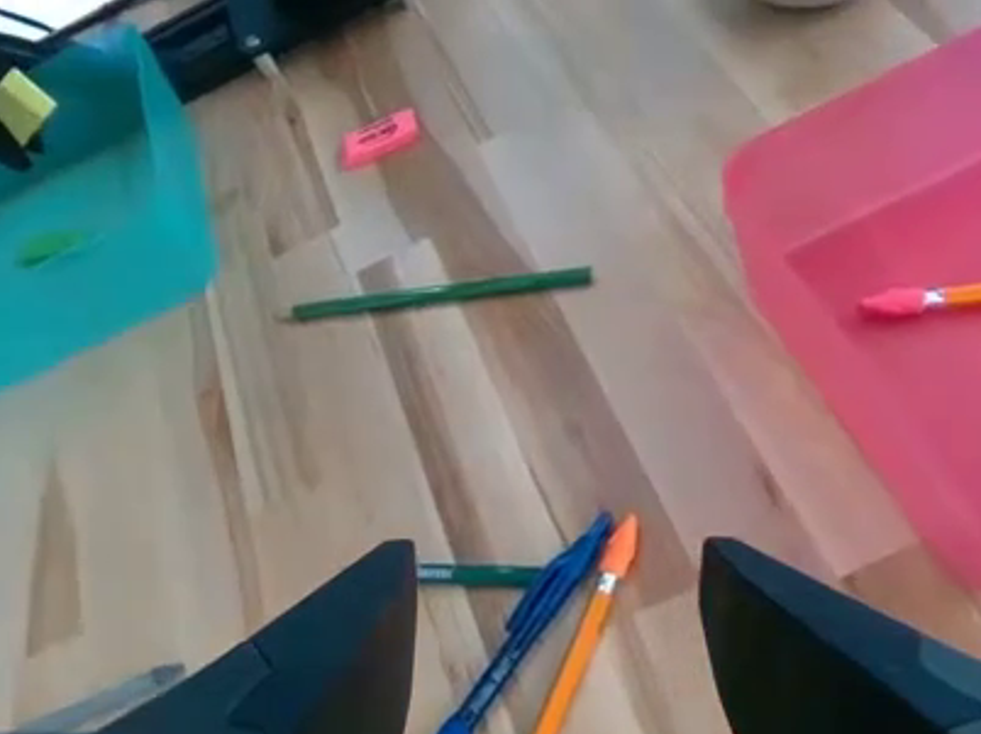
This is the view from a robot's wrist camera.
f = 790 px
Is the green pencil at 530,284 located more than 3 cm to one side of the gripper's pointing line? (Y/N)
N

Is it more than 14 cm in a straight line from the gripper's fingertips to the yellow-green eraser at 20,103? (Y/N)
Y

Consider the yellow-green eraser at 20,103. Is the orange pencil at 616,559 to its right or its left in the image?
right

The blue pen at 562,576 is the destination. Which way should the yellow-green eraser at 20,103 be pushed: left or right?
right

Judging by the image, which way, down or up, should the yellow-green eraser at 20,103 go to reach the orange pencil at 616,559?
down

In the picture, does the path from the blue pen at 562,576 to the green pencil at 530,284 go down or up?
up

